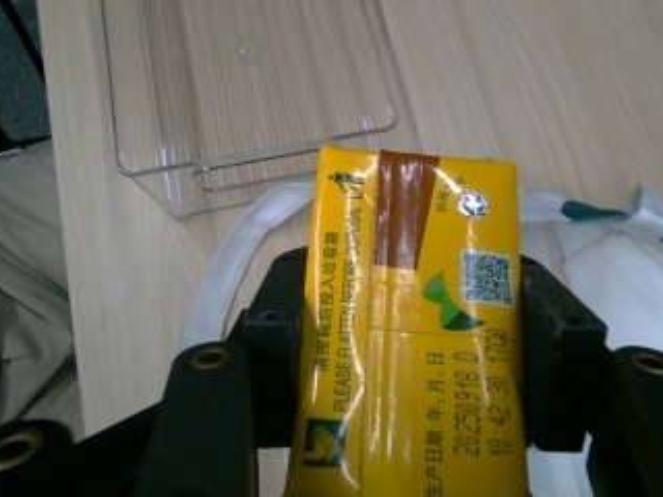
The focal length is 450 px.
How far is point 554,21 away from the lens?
0.364 m

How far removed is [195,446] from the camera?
52 mm

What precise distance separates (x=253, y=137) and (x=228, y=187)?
43mm

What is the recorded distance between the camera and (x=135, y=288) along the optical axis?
302 millimetres

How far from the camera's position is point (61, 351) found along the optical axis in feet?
1.262

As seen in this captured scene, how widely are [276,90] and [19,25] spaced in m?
0.383

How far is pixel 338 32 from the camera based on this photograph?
35.9 centimetres

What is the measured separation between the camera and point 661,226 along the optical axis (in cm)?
23.1

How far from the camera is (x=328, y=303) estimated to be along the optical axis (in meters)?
0.082

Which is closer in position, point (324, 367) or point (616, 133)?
point (324, 367)

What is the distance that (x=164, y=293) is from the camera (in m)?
0.301

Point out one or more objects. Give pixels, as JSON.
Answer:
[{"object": "carton", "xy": [407, 332]}]

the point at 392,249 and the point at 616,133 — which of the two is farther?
the point at 616,133

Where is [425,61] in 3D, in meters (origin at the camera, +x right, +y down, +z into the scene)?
(0.075, -0.149, 0.353)

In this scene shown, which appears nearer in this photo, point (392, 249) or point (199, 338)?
point (392, 249)

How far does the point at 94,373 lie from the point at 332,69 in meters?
0.270

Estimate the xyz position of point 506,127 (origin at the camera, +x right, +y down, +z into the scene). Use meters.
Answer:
(0.135, -0.093, 0.338)

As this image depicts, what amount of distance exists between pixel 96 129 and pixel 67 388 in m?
0.215
